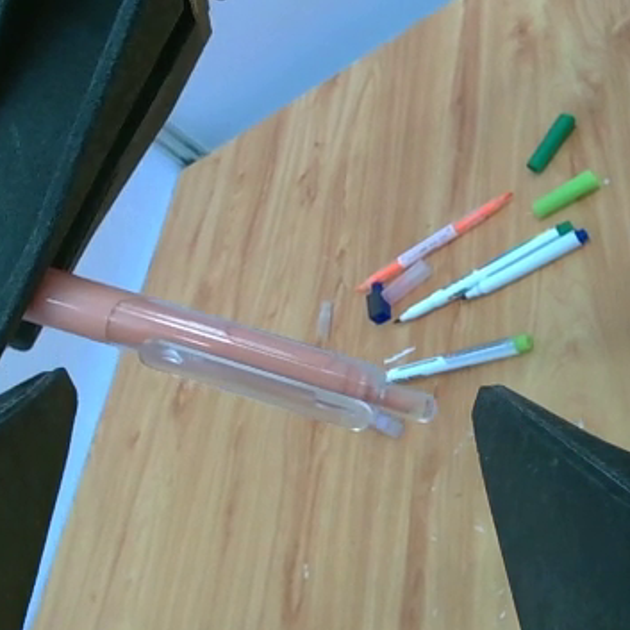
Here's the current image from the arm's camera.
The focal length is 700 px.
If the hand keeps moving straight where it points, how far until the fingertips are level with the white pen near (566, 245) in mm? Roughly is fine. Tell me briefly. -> 218 millimetres more.
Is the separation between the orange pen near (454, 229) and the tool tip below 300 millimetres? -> No.
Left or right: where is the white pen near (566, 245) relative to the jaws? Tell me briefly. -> Right, I think.
